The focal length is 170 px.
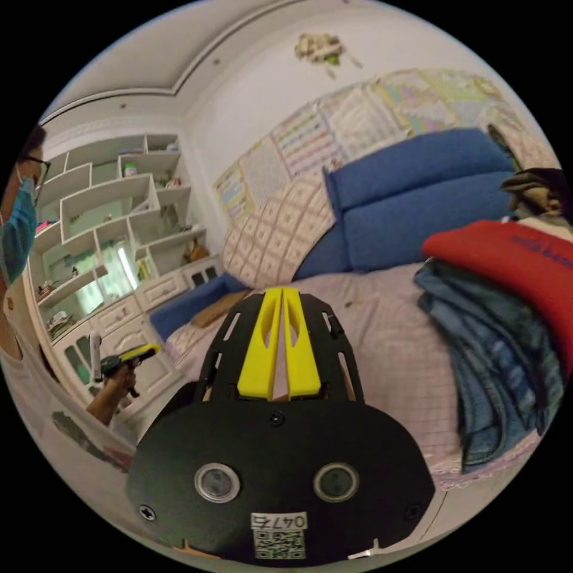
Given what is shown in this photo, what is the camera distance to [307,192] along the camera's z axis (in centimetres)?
156.5

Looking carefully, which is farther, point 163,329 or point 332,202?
point 163,329

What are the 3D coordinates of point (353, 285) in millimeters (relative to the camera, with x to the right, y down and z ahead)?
(503, -59, 1270)

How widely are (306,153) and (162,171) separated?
379.9cm

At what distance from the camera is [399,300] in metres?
0.857

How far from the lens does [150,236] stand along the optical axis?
3137 mm

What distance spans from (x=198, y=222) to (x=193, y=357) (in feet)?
10.728

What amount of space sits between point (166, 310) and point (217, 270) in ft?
4.965

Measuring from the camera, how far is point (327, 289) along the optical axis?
1394 mm

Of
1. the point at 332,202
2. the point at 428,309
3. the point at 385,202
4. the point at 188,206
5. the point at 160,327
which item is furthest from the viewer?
the point at 188,206

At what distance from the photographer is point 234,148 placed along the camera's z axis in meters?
2.374

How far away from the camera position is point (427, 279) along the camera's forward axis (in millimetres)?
558

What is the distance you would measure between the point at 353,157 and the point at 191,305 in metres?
3.091

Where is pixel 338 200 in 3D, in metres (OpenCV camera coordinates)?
(0.477, -0.903, 1.478)

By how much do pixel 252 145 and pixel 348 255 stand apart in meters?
2.570

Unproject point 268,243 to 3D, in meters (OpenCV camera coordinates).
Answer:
(-0.250, -0.580, 1.936)

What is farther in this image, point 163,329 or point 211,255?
point 211,255

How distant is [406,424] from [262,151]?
3.389m

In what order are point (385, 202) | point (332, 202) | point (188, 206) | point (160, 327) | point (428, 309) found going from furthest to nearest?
point (188, 206), point (160, 327), point (332, 202), point (385, 202), point (428, 309)

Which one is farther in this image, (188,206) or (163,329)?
(188,206)

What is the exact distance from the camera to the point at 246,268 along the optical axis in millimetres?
2235

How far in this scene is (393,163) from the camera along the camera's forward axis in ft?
3.400

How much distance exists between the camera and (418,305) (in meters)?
0.735
